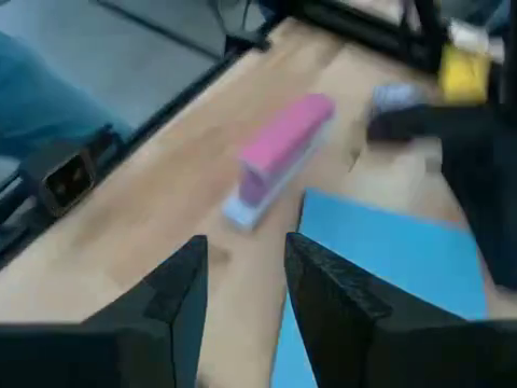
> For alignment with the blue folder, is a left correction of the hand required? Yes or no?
No
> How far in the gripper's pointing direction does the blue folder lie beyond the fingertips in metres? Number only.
0.171
